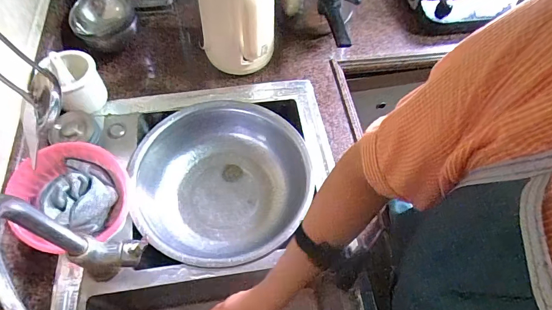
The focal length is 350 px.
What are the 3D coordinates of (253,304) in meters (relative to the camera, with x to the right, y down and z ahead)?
(-0.033, 0.220, 0.515)

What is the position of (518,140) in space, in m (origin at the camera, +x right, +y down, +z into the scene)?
(0.144, -0.009, 0.208)

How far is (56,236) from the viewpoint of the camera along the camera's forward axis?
1.386 ft

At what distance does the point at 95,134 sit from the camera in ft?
2.202

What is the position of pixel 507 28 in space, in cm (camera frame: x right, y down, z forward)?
(15.1, -8.2, 22.7)

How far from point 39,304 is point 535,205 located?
65.7cm

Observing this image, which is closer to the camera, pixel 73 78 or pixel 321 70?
pixel 73 78

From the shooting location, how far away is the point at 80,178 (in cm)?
58.0

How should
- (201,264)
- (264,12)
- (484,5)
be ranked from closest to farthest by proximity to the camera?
(201,264) → (264,12) → (484,5)

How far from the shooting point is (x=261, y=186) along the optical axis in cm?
76.1

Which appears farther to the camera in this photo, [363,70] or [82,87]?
[363,70]

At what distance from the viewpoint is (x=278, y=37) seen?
33.05 inches

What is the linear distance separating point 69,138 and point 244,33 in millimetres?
383

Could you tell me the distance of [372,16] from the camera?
3.089 ft

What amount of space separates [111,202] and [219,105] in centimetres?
29.5

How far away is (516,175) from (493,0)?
142.5cm

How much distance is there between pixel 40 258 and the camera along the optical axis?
21.93 inches

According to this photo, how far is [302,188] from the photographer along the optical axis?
0.729m

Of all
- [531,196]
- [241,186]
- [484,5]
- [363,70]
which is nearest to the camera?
[531,196]

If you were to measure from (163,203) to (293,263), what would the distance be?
1.134 ft

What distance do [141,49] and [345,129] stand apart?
1.720ft

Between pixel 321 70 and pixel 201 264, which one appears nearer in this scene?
pixel 201 264

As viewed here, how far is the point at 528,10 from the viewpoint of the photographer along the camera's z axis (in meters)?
0.218
